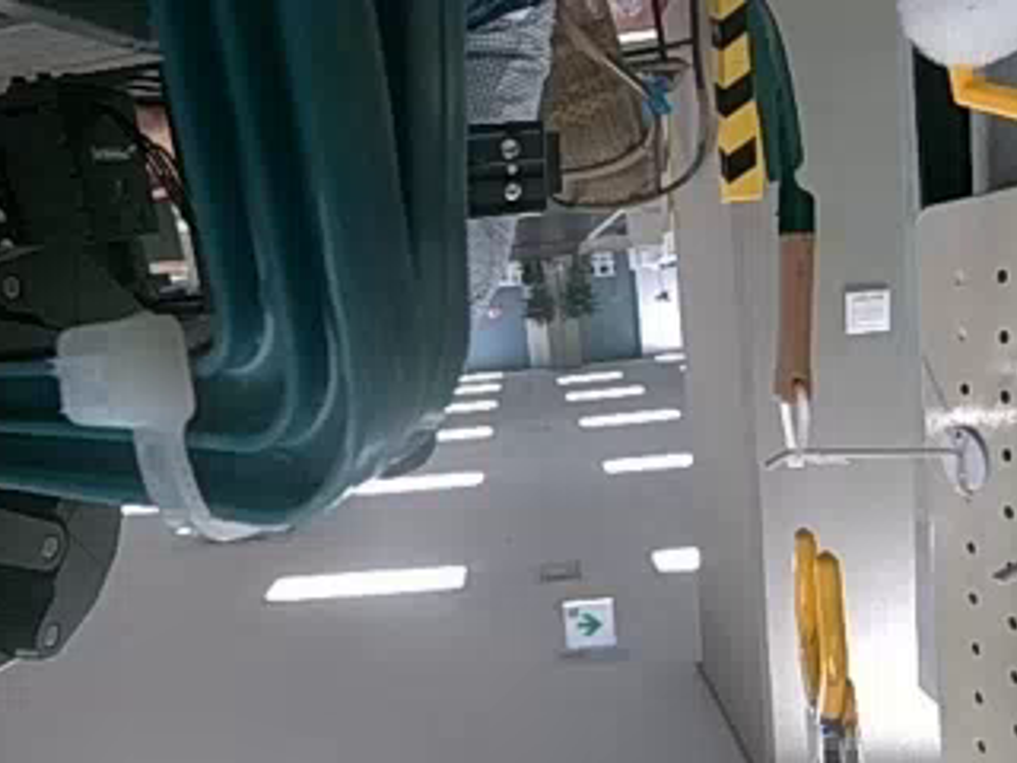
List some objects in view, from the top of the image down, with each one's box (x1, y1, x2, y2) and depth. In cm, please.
- brown woven basket: [543, 0, 658, 207], 162.0 cm
- yellow-handled tool: [817, 553, 849, 763], 35.4 cm

